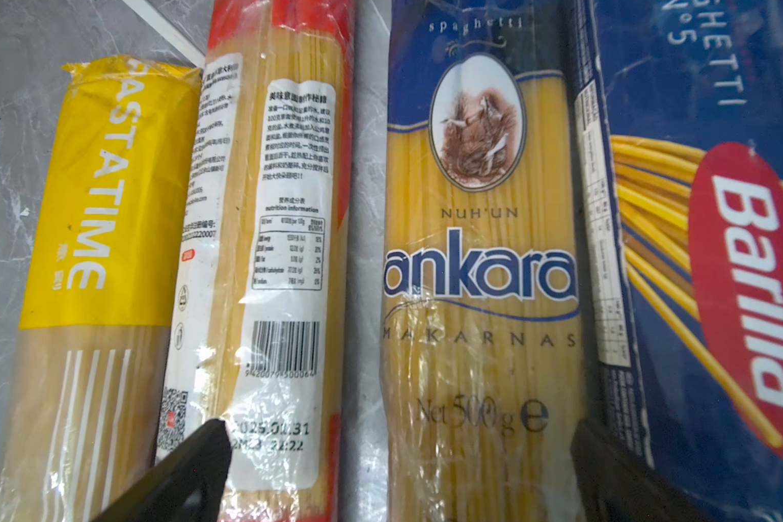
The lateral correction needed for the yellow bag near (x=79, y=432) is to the left.
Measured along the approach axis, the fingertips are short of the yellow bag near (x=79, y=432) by 1.4 inches.
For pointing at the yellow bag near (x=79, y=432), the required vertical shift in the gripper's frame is down.
